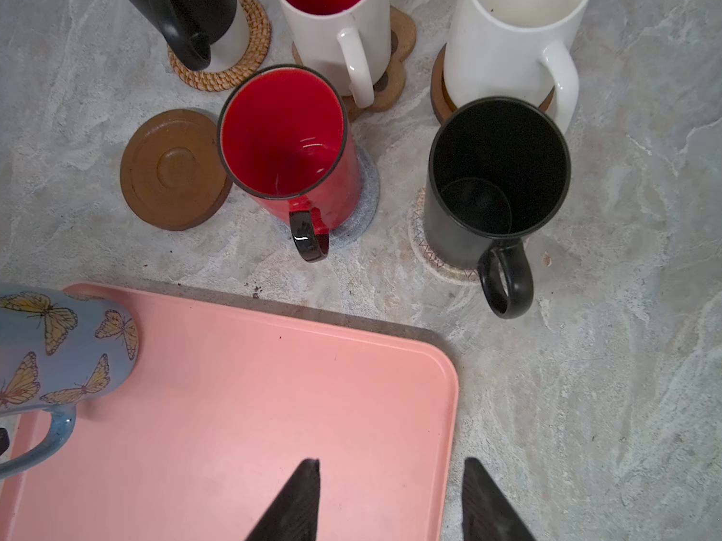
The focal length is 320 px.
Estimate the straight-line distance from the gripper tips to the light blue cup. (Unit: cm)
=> 27.0 cm
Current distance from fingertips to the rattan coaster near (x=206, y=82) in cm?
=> 38.0 cm
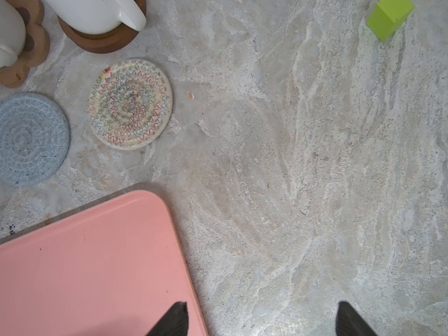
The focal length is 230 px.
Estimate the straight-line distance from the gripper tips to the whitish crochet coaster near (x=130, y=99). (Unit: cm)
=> 28.1 cm
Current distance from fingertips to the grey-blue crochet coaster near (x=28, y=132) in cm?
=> 35.3 cm
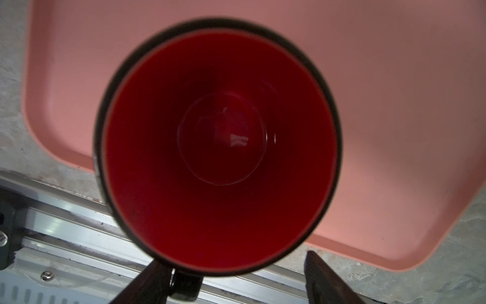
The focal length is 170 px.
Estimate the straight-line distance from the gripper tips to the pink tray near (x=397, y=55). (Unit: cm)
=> 19.2 cm
